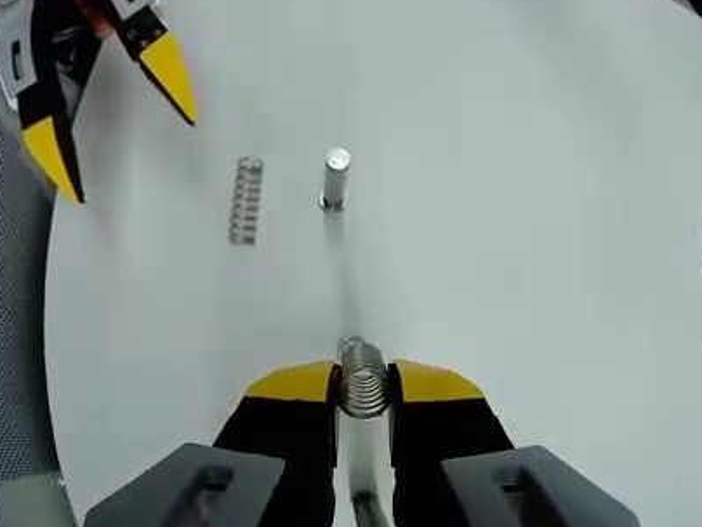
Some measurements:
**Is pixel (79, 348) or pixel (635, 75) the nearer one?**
pixel (79, 348)

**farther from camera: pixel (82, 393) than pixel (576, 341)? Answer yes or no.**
no

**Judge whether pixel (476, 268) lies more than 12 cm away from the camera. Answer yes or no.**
yes

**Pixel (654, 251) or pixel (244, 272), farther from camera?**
pixel (654, 251)

